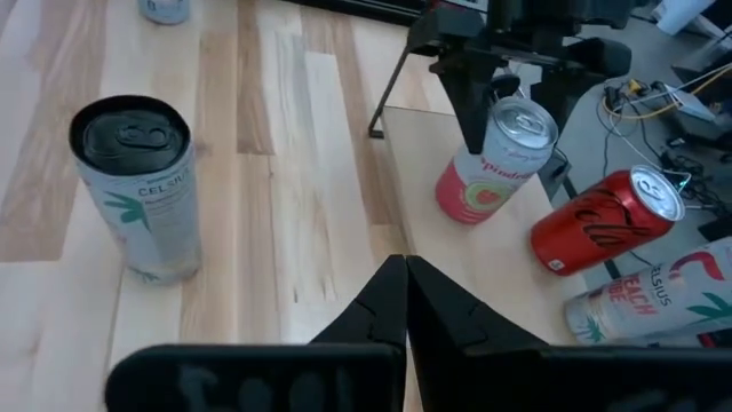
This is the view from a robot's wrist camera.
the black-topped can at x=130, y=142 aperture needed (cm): 5
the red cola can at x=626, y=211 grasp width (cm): 6
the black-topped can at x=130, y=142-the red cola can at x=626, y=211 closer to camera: black-topped can
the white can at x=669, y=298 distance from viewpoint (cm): 28
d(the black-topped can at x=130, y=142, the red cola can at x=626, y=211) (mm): 355
